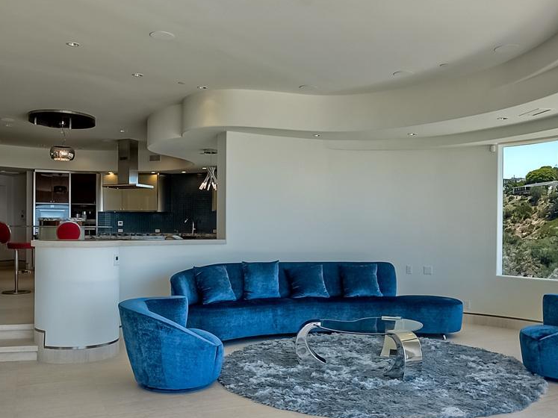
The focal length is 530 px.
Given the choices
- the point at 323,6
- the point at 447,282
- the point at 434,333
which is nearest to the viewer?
the point at 323,6

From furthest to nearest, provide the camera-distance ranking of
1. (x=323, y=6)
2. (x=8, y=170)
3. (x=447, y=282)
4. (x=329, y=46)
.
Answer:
(x=8, y=170)
(x=447, y=282)
(x=329, y=46)
(x=323, y=6)

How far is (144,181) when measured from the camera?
12.5 metres

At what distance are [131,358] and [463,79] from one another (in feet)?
15.6

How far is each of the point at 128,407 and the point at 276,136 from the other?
469cm

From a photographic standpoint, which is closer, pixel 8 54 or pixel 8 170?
pixel 8 54

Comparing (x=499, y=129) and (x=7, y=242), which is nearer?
(x=499, y=129)

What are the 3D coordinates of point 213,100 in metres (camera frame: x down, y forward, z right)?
(-1.43, 7.04, -0.87)

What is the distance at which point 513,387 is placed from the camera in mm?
4531

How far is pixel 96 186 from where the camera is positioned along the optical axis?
1231 cm

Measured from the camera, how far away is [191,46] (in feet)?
17.4

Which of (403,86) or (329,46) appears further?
(403,86)

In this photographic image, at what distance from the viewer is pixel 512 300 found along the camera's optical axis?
7473 mm

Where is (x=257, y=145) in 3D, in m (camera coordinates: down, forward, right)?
(-0.91, 7.65, -0.31)

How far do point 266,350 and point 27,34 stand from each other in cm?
398

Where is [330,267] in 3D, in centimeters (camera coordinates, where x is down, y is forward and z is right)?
(82, 737, 72)

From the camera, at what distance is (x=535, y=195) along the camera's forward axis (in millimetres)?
7476

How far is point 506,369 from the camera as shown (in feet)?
16.8

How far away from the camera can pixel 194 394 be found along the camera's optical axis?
14.2 ft

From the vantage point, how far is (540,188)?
24.4 feet

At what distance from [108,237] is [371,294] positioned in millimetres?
4545

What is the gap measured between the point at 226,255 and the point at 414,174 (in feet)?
10.4

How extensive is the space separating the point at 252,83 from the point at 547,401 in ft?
15.3
